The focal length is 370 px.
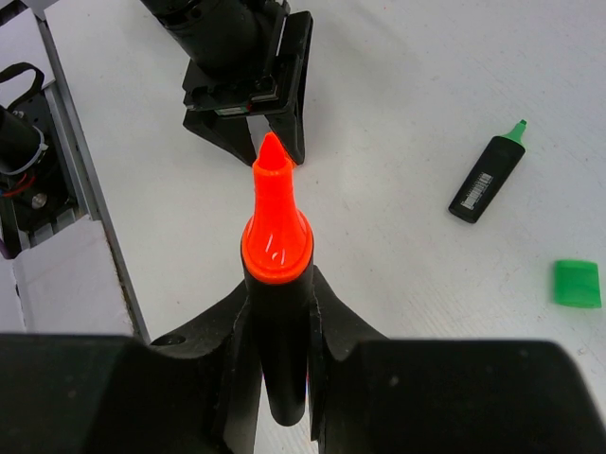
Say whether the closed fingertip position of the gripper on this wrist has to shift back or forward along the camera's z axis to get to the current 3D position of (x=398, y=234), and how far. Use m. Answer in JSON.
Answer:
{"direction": "forward", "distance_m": 0.157}

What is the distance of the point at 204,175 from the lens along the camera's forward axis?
37.8 centimetres

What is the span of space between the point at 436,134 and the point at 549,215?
0.371 ft

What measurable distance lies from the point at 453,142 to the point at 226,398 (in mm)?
318

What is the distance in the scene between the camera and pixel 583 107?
0.305 metres

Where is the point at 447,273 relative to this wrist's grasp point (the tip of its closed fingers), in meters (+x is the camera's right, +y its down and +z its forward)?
(0.118, 0.015, 0.137)

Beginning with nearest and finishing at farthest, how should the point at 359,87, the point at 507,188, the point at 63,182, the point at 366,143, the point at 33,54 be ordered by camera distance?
the point at 507,188, the point at 366,143, the point at 359,87, the point at 63,182, the point at 33,54

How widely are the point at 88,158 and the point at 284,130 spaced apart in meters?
0.276

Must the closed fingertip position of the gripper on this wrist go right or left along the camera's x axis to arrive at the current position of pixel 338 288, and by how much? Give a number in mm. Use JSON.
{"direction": "right", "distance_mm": 35}

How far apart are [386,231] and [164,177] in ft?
0.780

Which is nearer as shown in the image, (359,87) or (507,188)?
(507,188)

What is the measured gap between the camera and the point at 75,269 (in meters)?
0.377

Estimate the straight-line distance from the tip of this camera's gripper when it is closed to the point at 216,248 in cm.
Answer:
20.9

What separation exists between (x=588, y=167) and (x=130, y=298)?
1.351ft

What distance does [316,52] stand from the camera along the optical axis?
399 mm

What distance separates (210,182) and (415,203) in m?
0.199

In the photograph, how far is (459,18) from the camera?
1.210 feet

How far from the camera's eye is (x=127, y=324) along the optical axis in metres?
0.337

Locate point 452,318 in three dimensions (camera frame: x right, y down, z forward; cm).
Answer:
(11.1, 6.4, 27.4)

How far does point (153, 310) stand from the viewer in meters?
0.338

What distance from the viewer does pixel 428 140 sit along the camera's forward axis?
33.0cm

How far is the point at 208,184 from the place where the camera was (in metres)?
0.372

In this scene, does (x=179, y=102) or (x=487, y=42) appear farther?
(x=179, y=102)

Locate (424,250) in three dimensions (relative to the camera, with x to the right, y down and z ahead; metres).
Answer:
(0.097, 0.014, 0.297)

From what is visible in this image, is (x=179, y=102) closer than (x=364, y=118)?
No

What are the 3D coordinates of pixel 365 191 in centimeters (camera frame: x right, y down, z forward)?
(5.5, -3.6, 32.7)

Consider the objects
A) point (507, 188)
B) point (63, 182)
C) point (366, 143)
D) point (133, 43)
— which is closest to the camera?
point (507, 188)
